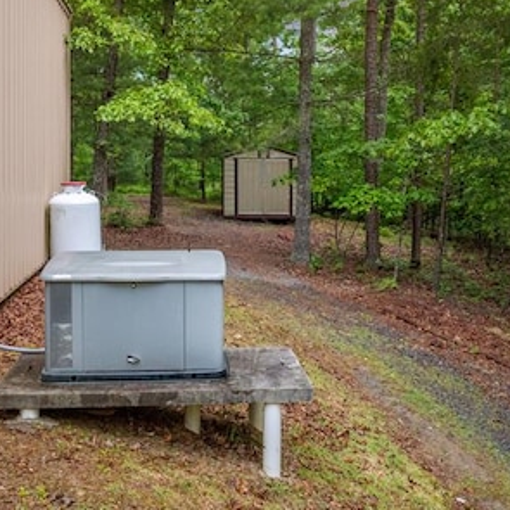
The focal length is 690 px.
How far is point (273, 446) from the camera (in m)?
3.523
